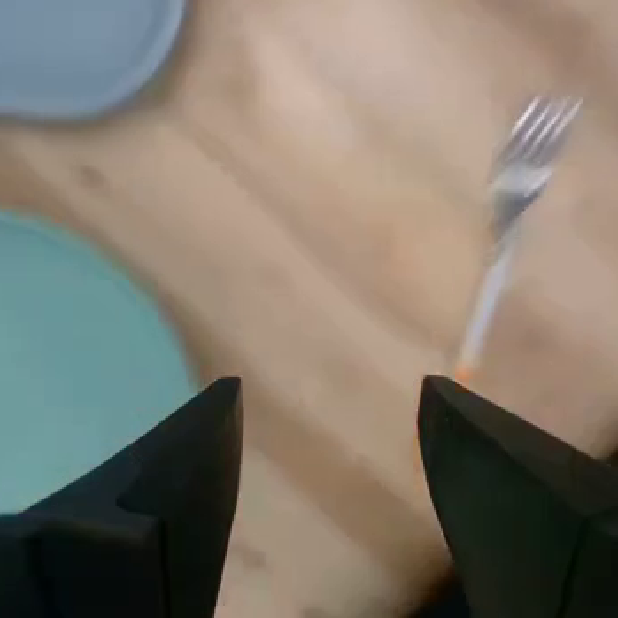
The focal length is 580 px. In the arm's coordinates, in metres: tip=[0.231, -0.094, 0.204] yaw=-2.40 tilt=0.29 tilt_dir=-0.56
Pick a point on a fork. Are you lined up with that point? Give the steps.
Fork: at (537, 140)
Going straight down, the gripper lands at: (325, 303)
Gap right in the picture ≈ 0.114 m
Gap up in the picture ≈ 0.089 m
Picture right, in the arm's axes = (cos(yaw), sin(yaw)) = (cos(-2.40), sin(-2.40)) = (-0.737, -0.675)
Picture up, in the arm's axes = (-sin(yaw), cos(yaw)) = (0.675, -0.737)
Move = gap right × picture right + gap up × picture up = 0.114 × (-0.737, -0.675) + 0.089 × (0.675, -0.737) = (-0.024, -0.143) m
Goal = tip + move = (0.231, -0.094) + (-0.024, -0.143) = (0.207, -0.237) m
Length of the move = √((-0.024)² + (-0.143)²) = 0.145 m
Lined up (within 0.02 m)? 0.145 ≥ 0.02, so no
